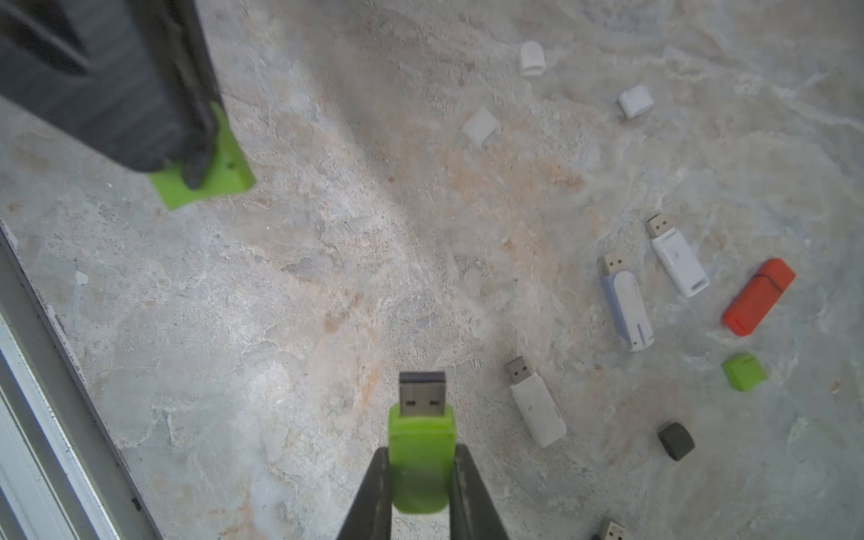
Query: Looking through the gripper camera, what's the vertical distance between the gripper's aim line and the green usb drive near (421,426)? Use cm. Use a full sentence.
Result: In the wrist camera image, the vertical offset of the green usb drive near (421,426) from the gripper's pointing line is 2.0 cm up.
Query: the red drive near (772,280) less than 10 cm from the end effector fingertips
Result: No
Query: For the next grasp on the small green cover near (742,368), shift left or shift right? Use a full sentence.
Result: To center on the small green cover near (742,368), the arm must translate right.
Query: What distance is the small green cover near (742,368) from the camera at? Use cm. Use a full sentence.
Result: In camera coordinates, the small green cover near (742,368) has a depth of 19.9 cm.
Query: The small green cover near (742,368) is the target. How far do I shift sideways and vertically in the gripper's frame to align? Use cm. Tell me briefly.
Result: Move 21.1 cm right and 4.6 cm down.
